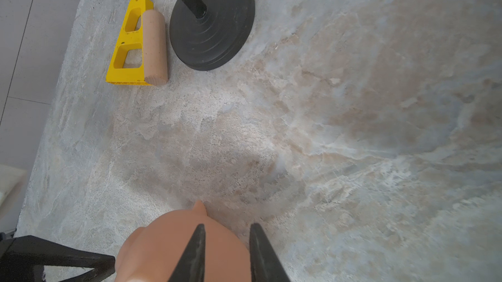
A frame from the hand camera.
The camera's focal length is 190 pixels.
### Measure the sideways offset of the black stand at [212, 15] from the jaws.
2.0 cm left

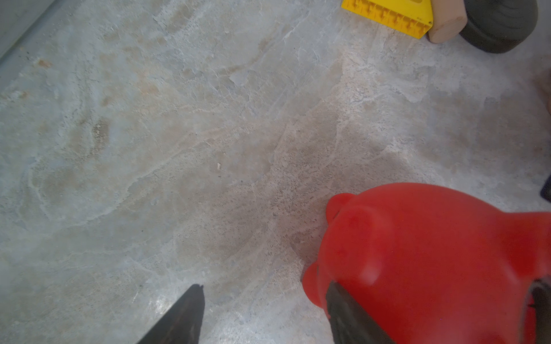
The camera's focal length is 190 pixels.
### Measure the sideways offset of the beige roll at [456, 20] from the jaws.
18.9 cm right

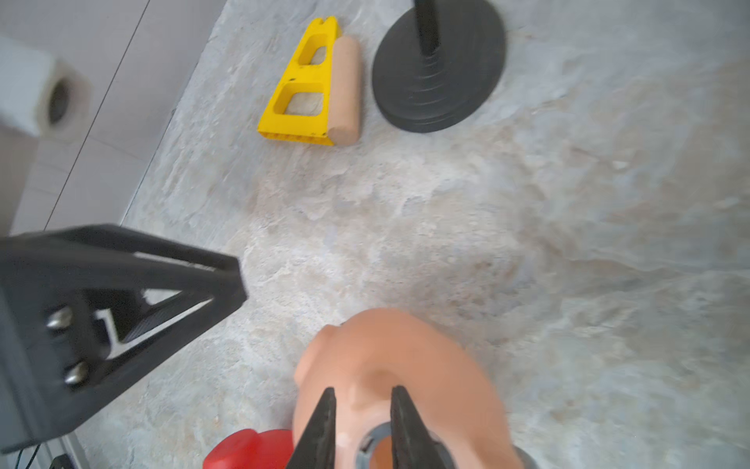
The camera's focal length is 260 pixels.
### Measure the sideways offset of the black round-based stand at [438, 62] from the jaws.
6.3 cm right

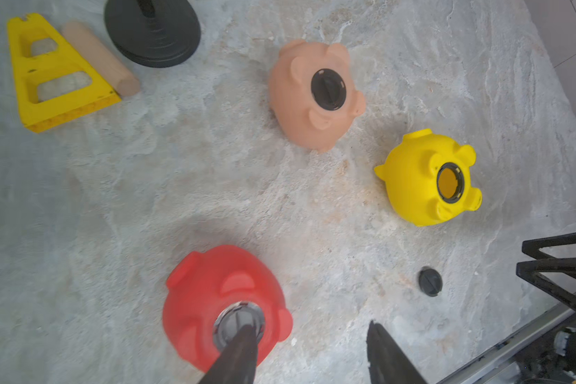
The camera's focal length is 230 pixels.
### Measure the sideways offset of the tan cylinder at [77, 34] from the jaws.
27.5 cm left

